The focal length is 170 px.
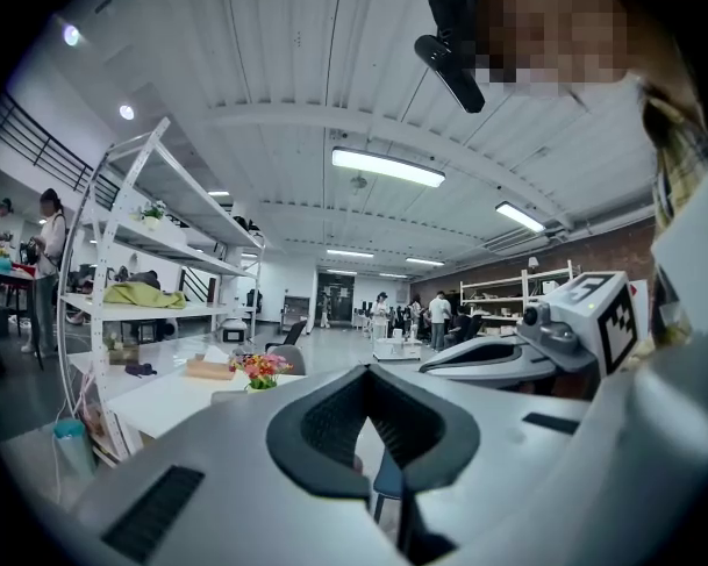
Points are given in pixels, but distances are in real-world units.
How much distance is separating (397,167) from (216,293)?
279.5cm

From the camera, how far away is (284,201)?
2.966 metres

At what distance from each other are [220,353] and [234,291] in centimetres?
182.7

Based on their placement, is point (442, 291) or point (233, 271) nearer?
point (233, 271)

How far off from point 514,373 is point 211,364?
1035 millimetres

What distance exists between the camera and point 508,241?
3001 mm

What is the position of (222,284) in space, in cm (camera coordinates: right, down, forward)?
(-187.4, 2.0, 220.6)

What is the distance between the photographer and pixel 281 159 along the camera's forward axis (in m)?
1.960

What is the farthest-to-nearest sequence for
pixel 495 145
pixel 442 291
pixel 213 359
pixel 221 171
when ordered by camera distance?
1. pixel 442 291
2. pixel 221 171
3. pixel 495 145
4. pixel 213 359

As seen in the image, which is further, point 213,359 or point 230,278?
point 230,278

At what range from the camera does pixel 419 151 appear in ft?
5.452

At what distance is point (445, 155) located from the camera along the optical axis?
1.426m

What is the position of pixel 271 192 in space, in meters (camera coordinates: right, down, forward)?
(-1.421, -1.546, 2.679)

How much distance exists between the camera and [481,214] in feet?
8.621

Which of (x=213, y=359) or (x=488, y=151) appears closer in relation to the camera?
(x=213, y=359)

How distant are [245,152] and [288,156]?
0.580 meters

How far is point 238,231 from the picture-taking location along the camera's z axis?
170.4 centimetres

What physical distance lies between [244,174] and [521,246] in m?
5.479

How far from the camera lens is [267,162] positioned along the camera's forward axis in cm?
198.5

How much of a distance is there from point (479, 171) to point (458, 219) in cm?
157.0

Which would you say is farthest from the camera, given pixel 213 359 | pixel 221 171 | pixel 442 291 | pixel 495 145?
pixel 442 291

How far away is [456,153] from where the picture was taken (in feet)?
4.690

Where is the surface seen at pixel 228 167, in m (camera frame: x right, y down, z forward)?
(-1.652, -1.492, 1.789)
